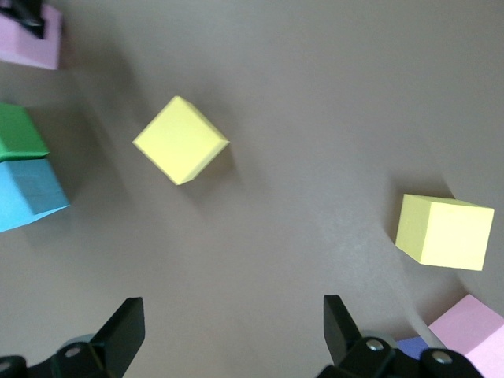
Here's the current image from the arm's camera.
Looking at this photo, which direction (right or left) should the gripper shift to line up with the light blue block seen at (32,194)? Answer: Left.
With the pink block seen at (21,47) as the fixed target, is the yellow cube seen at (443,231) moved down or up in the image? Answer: Up.
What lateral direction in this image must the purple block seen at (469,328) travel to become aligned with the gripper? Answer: Left.
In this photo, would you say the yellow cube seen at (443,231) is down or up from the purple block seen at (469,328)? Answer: Up.
